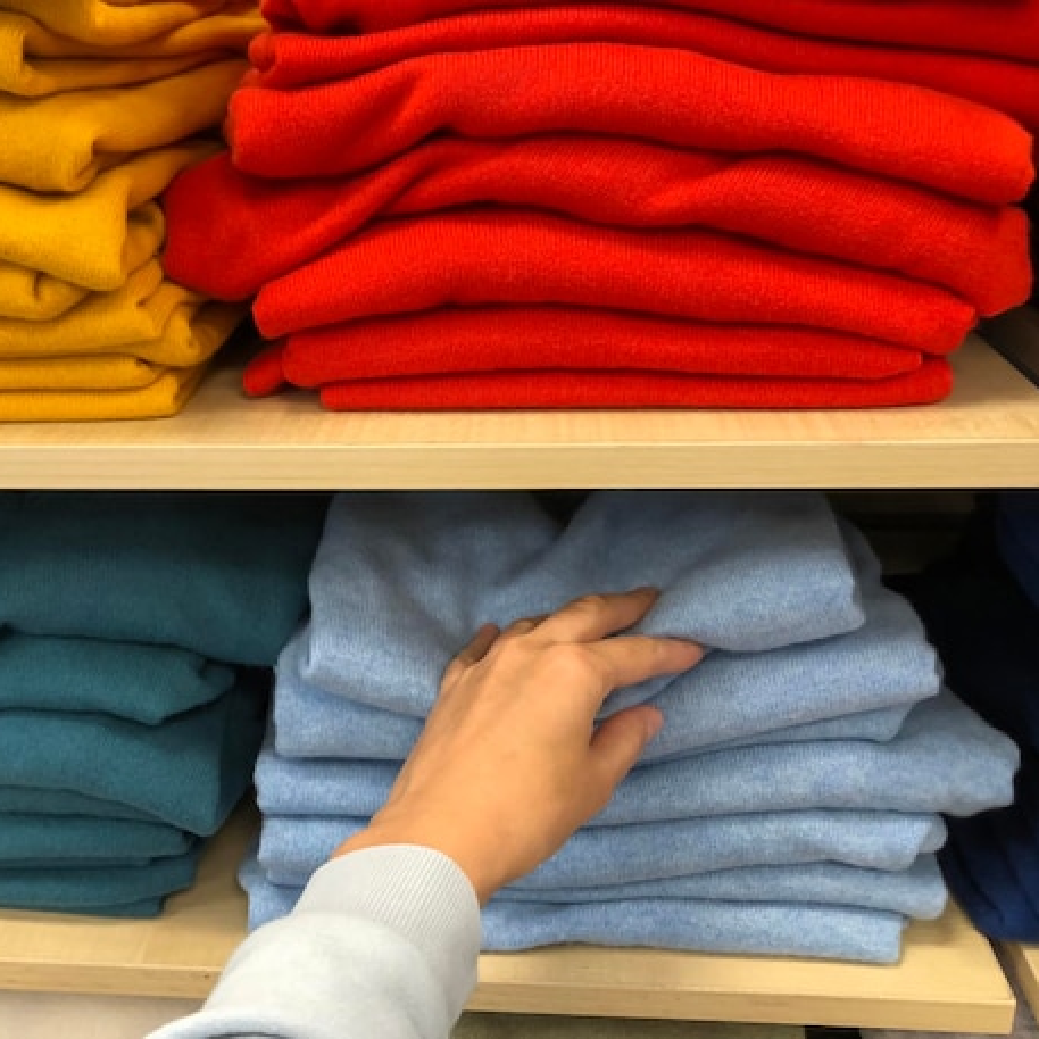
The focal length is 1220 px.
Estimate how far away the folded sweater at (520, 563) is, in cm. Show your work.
Edges: (308, 605), (859, 598)
True span ≈ 27.0 cm
Span in the image = √((859 - 308)² + (605 - 598)²) = 551 px
Distance = focal length × true span / span in the image = 1220 × 27.0 / 551 = 59.8 cm
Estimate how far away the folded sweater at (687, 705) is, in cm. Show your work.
Edges: (271, 722), (936, 659)
True span ≈ 30.9 cm
Span in the image = √((936 - 271)² + (722 - 659)²) = 668 px
Distance = focal length × true span / span in the image = 1220 × 30.9 / 668 = 56.4 cm
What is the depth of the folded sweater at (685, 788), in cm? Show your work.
Edges: (253, 774), (1017, 754)
True span ≈ 36.0 cm
Span in the image = √((1017 - 253)² + (774 - 754)²) = 764 px
Distance = focal length × true span / span in the image = 1220 × 36.0 / 764 = 57.5 cm
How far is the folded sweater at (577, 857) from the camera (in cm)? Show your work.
Edges: (258, 853), (940, 849)
True span ≈ 32.7 cm
Span in the image = √((940 - 258)² + (853 - 849)²) = 682 px
Distance = focal length × true span / span in the image = 1220 × 32.7 / 682 = 58.5 cm
